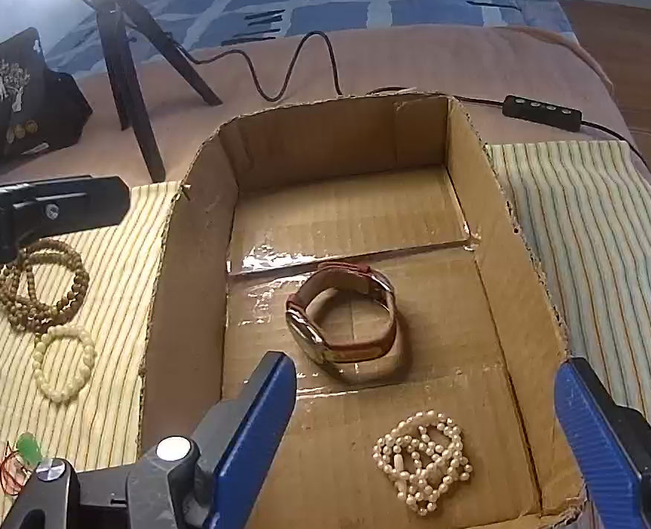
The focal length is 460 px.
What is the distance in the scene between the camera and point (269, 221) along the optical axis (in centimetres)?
31.4

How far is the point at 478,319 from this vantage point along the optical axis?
0.800 ft

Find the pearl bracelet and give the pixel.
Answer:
[426, 456]

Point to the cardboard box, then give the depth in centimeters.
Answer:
[492, 229], 23.5 centimeters

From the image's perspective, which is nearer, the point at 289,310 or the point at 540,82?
the point at 289,310

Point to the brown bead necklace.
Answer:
(38,281)

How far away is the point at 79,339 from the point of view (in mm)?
291

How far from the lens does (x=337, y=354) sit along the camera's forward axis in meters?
0.23

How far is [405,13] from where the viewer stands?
55.1 centimetres

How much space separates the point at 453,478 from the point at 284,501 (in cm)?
8.2

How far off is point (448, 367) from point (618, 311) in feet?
0.37

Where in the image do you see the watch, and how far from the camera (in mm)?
(345,319), 258 mm

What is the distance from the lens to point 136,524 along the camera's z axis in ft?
0.19

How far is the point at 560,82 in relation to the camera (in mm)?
387

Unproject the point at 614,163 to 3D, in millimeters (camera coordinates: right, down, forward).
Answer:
(223, -79, 299)

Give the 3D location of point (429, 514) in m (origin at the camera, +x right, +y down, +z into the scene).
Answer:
(0.043, 0.117, 0.185)

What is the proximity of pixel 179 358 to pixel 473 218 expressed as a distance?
0.19 meters

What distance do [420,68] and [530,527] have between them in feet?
1.36

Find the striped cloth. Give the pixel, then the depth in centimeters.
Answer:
(594,257), 25.5 centimeters

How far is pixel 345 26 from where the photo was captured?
543mm

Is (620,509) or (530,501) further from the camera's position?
(530,501)

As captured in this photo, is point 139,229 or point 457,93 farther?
point 457,93

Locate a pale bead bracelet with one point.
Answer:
[64,364]
